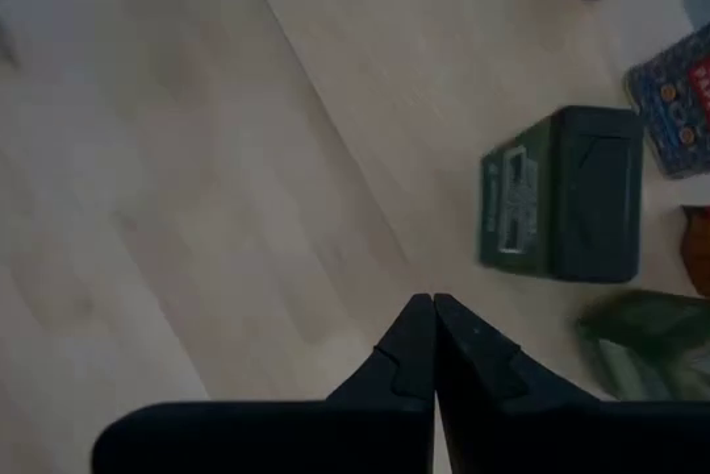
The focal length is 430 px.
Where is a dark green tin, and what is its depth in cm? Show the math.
Location: (562, 191)
Opposite edges: (557, 280), (563, 107)
Size in the image = sqrt((563 - 557)^2 + (280 - 107)^2) = 173 px
Actual size: about 5.5 cm
Distance = focal length * actual size / size in the image = 430 * 5.5 / 173 = 13.7 cm
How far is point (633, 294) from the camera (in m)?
0.208
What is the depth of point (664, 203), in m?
0.221
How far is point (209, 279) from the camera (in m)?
0.341
